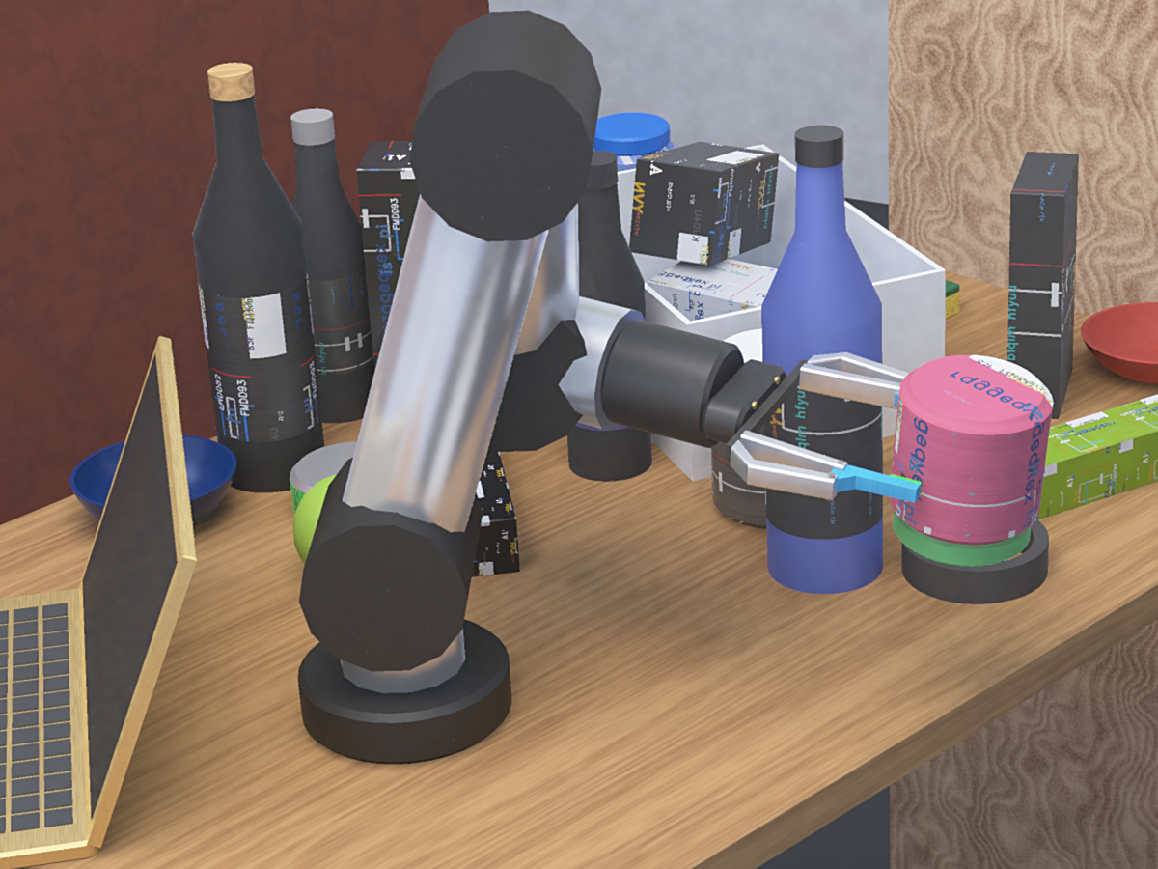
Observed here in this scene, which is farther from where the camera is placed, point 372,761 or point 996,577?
point 996,577

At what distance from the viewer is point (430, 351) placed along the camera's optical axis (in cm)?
153.1

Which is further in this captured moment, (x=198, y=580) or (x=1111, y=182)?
(x=1111, y=182)

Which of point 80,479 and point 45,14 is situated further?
point 45,14

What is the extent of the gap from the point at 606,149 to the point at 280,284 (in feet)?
1.257

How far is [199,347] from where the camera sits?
8.097ft

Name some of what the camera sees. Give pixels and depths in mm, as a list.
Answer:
- jar (970, 459): 1527 mm

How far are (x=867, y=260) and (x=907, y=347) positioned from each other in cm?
11.7

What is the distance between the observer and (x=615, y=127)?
2190 millimetres

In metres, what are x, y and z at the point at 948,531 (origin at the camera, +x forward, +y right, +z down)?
(1.553, 0.208, 0.055)

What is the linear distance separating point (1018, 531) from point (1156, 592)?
0.251 metres

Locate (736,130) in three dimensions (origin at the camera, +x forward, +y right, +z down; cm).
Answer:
(501.5, 28.8, -55.3)

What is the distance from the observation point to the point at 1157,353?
207.8 cm

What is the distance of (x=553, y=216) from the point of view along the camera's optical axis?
1.474 meters

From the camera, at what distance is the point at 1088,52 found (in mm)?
2307

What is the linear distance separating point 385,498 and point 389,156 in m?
0.452

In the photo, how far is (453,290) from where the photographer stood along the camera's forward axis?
1.513m

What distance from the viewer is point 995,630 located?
1.726 m
